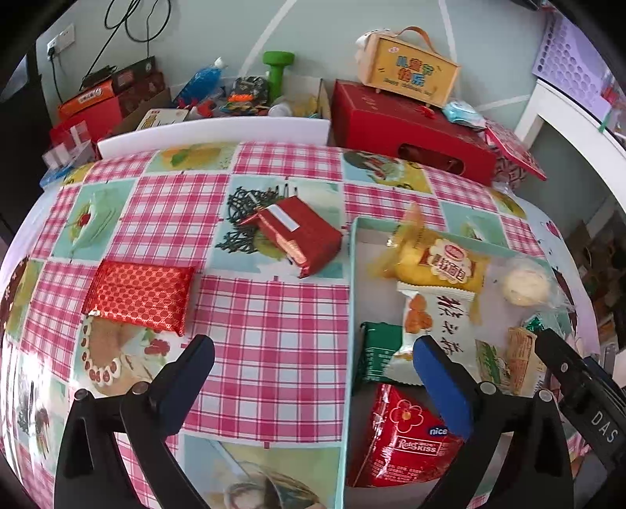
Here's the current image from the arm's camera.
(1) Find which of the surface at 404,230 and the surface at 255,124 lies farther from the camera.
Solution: The surface at 255,124.
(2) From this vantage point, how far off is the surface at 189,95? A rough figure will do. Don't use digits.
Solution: Thirty-nine centimetres.
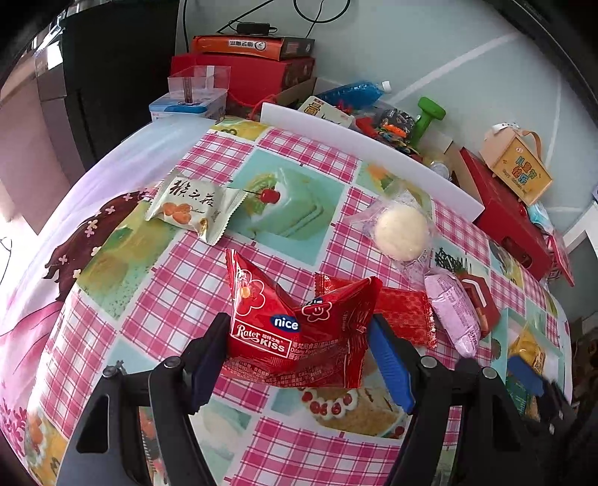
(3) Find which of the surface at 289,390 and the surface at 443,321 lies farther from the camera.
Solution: The surface at 443,321.
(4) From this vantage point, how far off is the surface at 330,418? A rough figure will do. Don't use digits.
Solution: Fourteen centimetres.
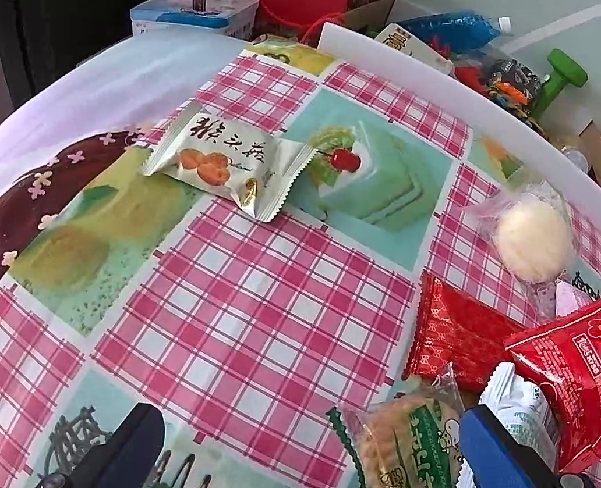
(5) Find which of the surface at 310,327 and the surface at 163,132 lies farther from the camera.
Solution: The surface at 163,132.
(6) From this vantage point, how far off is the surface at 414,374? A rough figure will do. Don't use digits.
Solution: Sixteen centimetres.
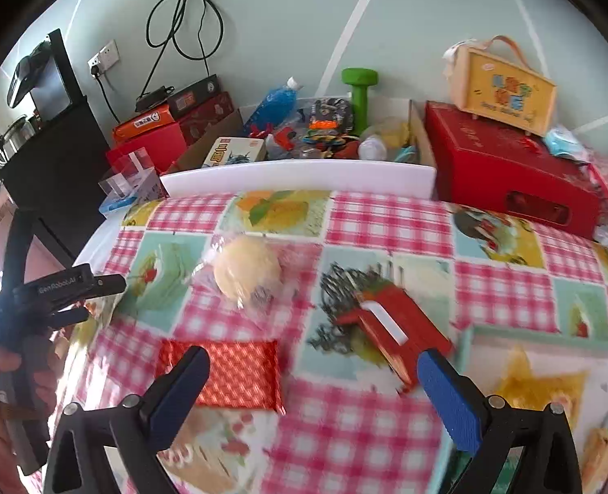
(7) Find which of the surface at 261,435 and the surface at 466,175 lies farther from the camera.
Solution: The surface at 466,175.
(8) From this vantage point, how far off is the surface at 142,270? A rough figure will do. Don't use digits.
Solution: Twenty-six centimetres.
